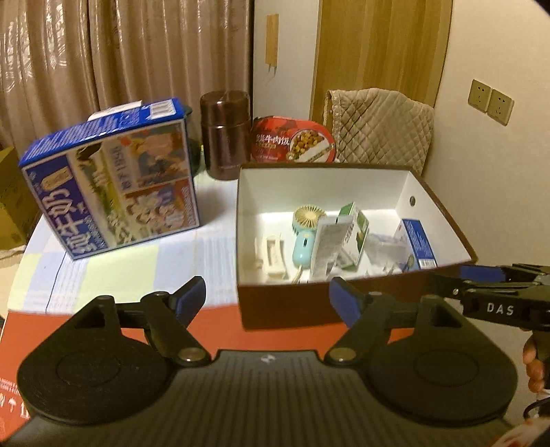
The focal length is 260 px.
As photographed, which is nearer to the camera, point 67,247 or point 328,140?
point 67,247

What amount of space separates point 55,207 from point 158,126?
0.222m

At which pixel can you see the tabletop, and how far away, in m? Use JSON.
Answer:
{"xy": [138, 268], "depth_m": 0.397}

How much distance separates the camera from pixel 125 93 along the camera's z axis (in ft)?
3.701

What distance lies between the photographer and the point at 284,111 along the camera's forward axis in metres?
0.882

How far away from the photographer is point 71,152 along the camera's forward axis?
276 mm

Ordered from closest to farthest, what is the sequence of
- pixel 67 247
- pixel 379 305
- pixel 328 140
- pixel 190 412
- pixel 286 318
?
1. pixel 190 412
2. pixel 379 305
3. pixel 286 318
4. pixel 67 247
5. pixel 328 140

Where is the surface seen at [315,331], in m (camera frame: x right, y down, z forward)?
(0.068, 0.159, 0.333)

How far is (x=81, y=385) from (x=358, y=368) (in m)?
0.069

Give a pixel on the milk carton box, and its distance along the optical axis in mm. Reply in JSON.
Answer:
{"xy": [113, 186], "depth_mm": 343}

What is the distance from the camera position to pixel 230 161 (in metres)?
0.571

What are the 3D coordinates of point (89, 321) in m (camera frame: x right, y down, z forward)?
(-0.064, 0.037, 0.070)

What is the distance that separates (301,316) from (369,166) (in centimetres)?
30.0

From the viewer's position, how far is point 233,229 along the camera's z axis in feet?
1.564

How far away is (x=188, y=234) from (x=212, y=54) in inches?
44.70

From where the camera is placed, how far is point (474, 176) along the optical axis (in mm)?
634

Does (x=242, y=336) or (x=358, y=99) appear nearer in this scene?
(x=242, y=336)

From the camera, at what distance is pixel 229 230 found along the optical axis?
47.7 centimetres

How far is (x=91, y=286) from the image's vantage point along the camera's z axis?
357 mm
